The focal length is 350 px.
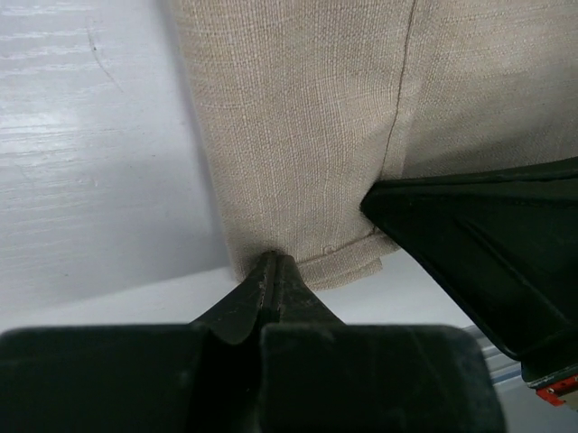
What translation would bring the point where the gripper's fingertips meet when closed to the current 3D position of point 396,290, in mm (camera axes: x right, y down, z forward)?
(65, 23, 50)

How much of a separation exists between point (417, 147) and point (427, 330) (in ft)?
0.42

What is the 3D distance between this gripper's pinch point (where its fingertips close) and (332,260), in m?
0.03

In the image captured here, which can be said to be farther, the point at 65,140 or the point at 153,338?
the point at 65,140

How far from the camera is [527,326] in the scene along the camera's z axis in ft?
0.40

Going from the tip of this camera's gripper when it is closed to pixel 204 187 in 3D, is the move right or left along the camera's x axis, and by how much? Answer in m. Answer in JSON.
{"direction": "left", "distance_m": 0.025}

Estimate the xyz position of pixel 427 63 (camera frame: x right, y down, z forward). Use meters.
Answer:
(0.048, -0.056, 0.124)

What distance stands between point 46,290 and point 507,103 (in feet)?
0.65

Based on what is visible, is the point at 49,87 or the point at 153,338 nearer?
the point at 153,338

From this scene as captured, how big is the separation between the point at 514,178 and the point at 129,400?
0.13 metres

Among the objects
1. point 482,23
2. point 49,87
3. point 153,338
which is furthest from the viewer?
point 482,23

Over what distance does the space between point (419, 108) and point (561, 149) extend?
91mm

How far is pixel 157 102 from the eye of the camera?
105mm

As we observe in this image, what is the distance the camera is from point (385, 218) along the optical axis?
0.488 ft

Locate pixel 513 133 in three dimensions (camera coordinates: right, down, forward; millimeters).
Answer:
(101, -40, 159)

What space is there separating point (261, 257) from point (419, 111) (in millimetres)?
83

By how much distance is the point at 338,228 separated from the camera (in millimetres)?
154

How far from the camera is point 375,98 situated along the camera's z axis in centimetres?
12.5

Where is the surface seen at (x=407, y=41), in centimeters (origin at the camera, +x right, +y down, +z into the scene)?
(3.8, -6.0, 11.6)

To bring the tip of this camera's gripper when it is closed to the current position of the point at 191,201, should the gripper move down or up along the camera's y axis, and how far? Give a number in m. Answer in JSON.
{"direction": "up", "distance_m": 0.023}

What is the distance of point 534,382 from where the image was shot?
0.382 feet

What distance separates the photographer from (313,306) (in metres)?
0.09

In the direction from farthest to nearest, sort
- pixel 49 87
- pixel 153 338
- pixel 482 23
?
pixel 482 23 > pixel 49 87 > pixel 153 338

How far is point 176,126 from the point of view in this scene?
11.1cm

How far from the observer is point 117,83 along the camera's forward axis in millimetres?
100

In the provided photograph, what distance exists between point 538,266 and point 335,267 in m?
0.08

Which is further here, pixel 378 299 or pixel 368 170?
pixel 378 299
